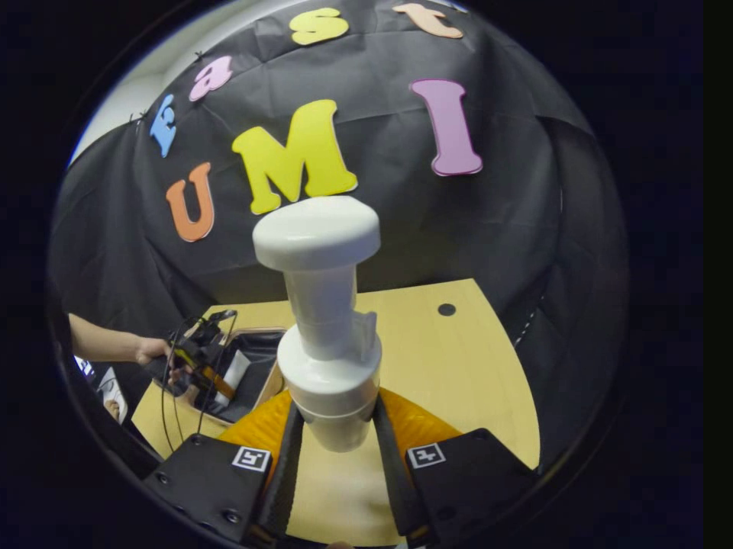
sensor-to-white pump bottle at pixel (325,320) distance	76 mm
point-to-point distance the white pump bottle at pixel (325,320)–the suitcase at pixel (264,351)	658 mm
further back: the suitcase at pixel (264,351) or the tube at pixel (233,376)	The suitcase
nearer the camera, pixel (508,205) or pixel (388,125)	Pixel (388,125)
pixel (178,202) behind the wooden table at pixel (459,358) (depth)	204 mm
est. distance the wooden table at pixel (459,358) to pixel (508,205)	549 mm
sensor-to-pixel (395,442) distance	81 mm
camera depth of pixel (286,133)	616 mm
